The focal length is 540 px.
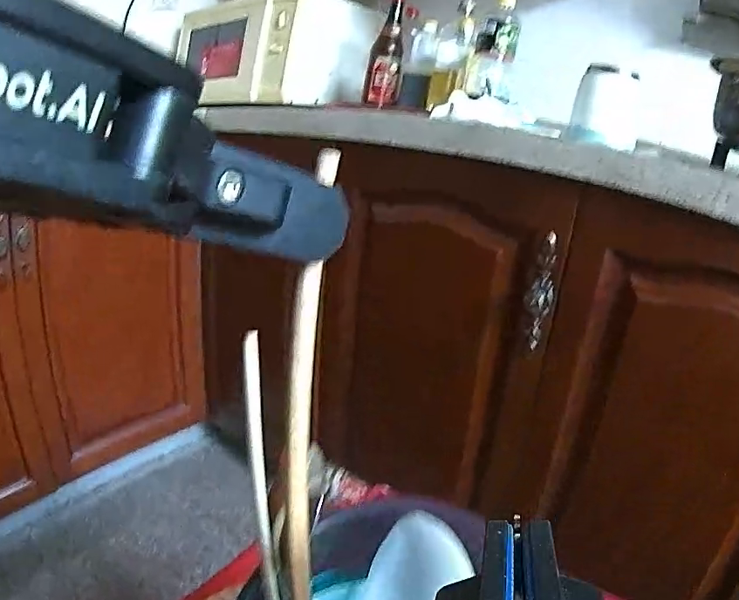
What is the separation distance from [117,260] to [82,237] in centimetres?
9.6

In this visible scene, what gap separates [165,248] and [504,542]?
1.107 metres

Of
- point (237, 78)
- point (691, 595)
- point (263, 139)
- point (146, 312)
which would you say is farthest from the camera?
point (237, 78)

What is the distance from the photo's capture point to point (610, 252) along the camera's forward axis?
0.579 metres

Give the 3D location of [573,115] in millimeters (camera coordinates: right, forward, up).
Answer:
(290, 744, 291)

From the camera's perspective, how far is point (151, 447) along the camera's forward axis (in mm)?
1195

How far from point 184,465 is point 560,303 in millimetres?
1000

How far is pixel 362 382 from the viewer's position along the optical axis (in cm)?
90.1

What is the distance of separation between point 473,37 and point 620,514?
0.930 meters

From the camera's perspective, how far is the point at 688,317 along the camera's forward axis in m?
0.528

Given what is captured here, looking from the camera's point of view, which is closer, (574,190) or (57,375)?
(574,190)

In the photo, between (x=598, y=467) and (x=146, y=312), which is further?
(x=146, y=312)

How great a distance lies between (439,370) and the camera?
785 mm

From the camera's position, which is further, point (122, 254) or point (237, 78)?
point (237, 78)

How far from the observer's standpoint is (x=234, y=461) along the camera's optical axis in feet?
4.133

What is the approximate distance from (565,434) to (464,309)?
0.221 meters

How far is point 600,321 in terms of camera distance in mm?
604

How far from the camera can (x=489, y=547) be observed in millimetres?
98

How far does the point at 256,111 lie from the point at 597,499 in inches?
34.13

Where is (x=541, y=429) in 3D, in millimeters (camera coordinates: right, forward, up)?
(230, 684, -174)

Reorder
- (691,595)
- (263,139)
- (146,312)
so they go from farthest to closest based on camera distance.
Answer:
(146,312), (263,139), (691,595)

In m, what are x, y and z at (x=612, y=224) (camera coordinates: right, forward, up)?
(0.272, 0.570, 0.095)

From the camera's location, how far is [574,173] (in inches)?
22.70
